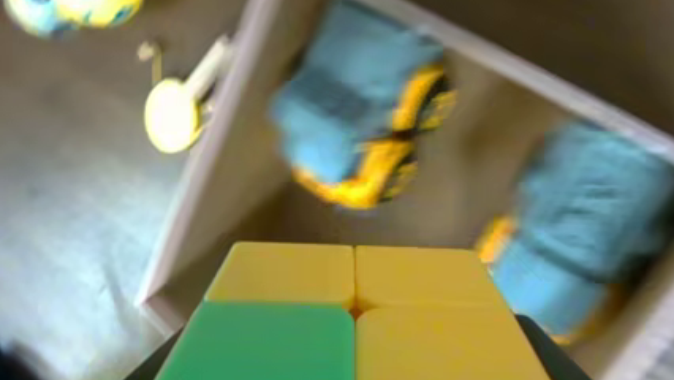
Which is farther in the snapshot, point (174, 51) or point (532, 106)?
point (174, 51)

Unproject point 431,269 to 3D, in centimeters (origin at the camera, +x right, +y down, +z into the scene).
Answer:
(1.7, 1.5, 9.5)

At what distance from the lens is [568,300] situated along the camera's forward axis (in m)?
0.196

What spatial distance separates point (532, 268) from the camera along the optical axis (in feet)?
0.658

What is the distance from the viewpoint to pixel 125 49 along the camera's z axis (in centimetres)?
39.8

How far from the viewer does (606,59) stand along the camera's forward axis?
0.240 metres

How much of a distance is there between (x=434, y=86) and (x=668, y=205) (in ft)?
0.387

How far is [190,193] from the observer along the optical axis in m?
0.250

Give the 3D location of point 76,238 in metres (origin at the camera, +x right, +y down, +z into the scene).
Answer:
(-0.229, 0.042, 0.453)

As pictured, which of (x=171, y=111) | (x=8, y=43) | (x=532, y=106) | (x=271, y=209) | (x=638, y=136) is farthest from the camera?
(x=8, y=43)

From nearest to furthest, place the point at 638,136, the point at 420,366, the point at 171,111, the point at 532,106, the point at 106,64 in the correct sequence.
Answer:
the point at 420,366 < the point at 638,136 < the point at 532,106 < the point at 171,111 < the point at 106,64

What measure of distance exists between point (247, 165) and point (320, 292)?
0.195 metres

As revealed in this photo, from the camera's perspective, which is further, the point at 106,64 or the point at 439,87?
the point at 106,64

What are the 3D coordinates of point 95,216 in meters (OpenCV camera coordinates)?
(-0.205, 0.022, 0.436)

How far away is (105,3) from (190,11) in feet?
0.185

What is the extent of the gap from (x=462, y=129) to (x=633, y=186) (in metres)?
0.108

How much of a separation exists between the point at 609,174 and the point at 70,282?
17.66 inches

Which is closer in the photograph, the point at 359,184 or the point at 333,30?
the point at 333,30

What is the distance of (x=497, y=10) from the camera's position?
0.856 ft

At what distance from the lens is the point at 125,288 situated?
42.8cm

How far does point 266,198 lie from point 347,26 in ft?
0.403

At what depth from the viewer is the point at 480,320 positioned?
0.081 m

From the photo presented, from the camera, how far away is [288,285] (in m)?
0.087
